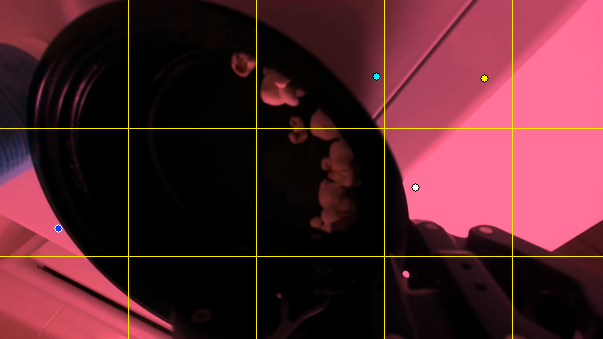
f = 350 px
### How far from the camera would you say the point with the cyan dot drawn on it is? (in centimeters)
~16.3 cm

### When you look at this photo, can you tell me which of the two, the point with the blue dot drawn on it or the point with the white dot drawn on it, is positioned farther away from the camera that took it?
The point with the white dot drawn on it

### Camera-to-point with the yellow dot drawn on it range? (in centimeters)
~15.6 cm

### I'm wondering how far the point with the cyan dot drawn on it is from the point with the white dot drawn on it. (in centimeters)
~39.3 cm

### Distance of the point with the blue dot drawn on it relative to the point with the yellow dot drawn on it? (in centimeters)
~32.7 cm

